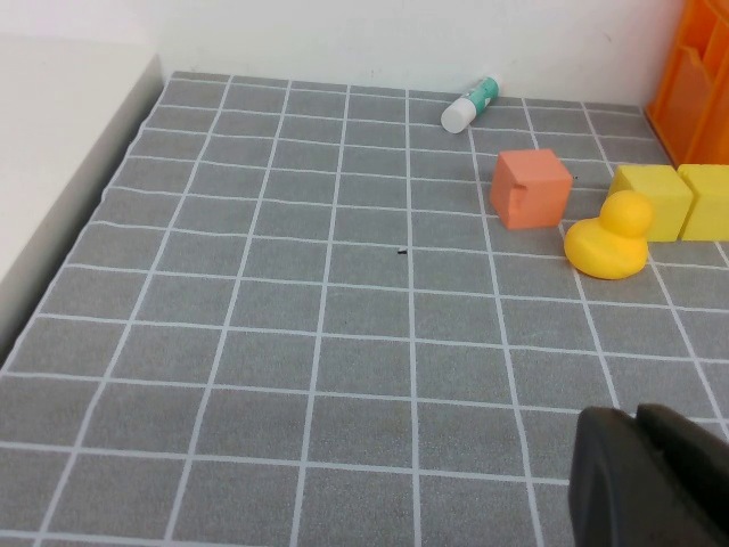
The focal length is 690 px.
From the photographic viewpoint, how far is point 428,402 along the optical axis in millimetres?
357

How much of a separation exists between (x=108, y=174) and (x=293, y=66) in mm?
201

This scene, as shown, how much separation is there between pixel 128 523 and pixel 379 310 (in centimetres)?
17.9

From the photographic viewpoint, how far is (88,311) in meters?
0.395

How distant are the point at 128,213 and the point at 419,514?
0.938ft

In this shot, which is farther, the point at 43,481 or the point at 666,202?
the point at 666,202

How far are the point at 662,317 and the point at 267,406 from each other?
244 millimetres

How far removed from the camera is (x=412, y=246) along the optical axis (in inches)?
18.08

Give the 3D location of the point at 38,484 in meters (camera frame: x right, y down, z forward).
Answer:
(-0.144, 0.092, 0.310)

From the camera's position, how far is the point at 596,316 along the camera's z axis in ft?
1.367

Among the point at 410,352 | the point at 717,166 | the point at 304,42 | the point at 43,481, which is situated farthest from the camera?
the point at 304,42

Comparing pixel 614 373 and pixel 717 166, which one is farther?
pixel 717 166

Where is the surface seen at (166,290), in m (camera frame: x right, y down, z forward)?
(-0.115, 0.006, 0.412)

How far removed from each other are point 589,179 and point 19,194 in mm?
412

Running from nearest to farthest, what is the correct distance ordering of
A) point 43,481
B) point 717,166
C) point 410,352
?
point 43,481 → point 410,352 → point 717,166

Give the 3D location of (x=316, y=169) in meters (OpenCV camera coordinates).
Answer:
(-0.033, -0.085, 0.527)

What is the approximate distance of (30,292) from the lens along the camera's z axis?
1.383 feet

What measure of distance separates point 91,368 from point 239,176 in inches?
7.93

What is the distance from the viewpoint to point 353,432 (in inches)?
13.39

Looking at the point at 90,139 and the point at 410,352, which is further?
the point at 90,139

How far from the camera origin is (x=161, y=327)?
15.27 inches

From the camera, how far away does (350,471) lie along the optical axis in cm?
32.3

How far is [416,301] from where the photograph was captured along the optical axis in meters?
0.417
